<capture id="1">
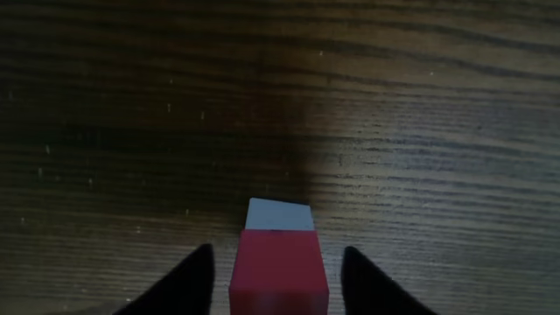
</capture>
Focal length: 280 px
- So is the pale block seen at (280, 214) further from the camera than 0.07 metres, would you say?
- Yep
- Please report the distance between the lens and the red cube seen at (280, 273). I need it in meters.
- Close to 0.077 metres.
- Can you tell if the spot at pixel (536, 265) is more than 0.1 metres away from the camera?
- Yep
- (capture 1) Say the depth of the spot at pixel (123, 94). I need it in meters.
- About 0.106 metres.
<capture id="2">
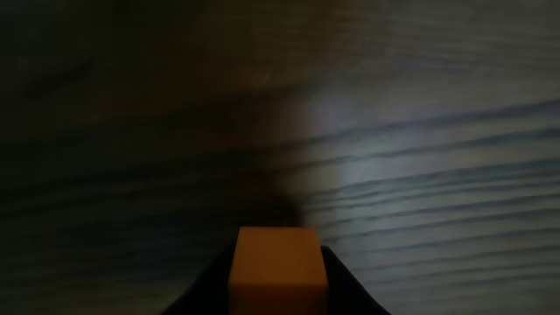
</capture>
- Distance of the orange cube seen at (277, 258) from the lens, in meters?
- The camera is 0.081 metres from the orange cube seen at (277, 258).
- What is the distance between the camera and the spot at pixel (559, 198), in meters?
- Estimated at 0.117 metres.
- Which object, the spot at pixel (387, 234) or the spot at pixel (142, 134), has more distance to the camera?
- It would be the spot at pixel (387, 234).
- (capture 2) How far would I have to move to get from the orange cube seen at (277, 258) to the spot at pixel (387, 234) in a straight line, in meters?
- approx 0.057 metres
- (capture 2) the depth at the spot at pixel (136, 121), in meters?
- It's about 0.094 metres away.
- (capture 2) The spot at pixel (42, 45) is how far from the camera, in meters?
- The camera is 0.086 metres from the spot at pixel (42, 45).
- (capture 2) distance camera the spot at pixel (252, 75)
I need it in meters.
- Close to 0.093 metres.
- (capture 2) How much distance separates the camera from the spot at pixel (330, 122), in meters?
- Maybe 0.100 metres.
